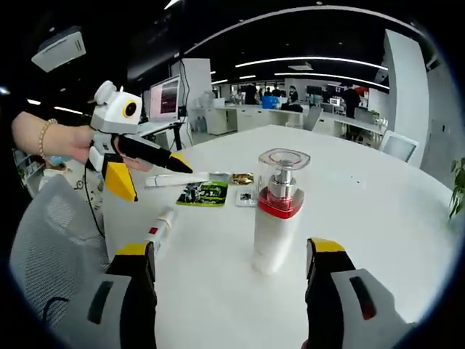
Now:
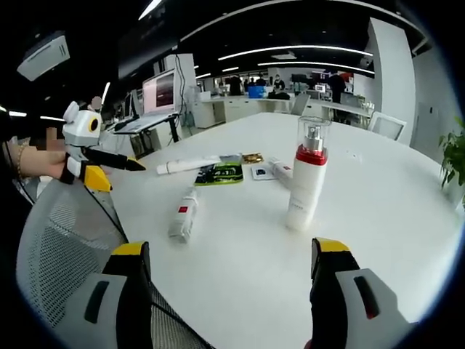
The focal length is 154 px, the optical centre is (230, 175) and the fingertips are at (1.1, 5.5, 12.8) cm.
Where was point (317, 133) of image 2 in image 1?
[287, 178]
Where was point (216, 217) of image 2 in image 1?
[186, 245]
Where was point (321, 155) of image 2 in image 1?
[288, 206]
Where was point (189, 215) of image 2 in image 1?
[157, 238]
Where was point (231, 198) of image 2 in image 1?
[207, 224]
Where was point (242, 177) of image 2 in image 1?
[224, 201]
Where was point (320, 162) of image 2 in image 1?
[284, 215]
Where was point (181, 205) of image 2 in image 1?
[153, 225]
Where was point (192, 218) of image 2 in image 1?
[160, 241]
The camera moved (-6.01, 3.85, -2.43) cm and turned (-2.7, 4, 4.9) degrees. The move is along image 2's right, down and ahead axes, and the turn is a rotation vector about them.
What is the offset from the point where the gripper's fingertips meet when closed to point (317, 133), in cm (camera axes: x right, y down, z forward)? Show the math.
In image 1: (287, 178)
Lens distortion: too large to triangulate
Depth by eye ≈ 14.4 cm
Right of the camera ≈ 9.6 cm
Down from the camera ≈ -4.6 cm
Offset = (right, down, depth) − fingertips = (9.6, -4.6, 14.4) − (1.1, 5.5, 12.8) = (8.5, -10.1, 1.6) cm
If I closed now, would that point be between the fingertips? no
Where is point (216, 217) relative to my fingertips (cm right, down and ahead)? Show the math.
In image 1: (186, 245)
Lens distortion: too large to triangulate
Depth by eye ≈ 26.6 cm
Right of the camera ≈ -2.3 cm
Down from the camera ≈ 7.6 cm
Offset = (right, down, depth) − fingertips = (-2.3, 7.6, 26.6) − (1.1, 5.5, 12.8) = (-3.4, 2.1, 13.8) cm
If I closed now, would that point be between the fingertips? no
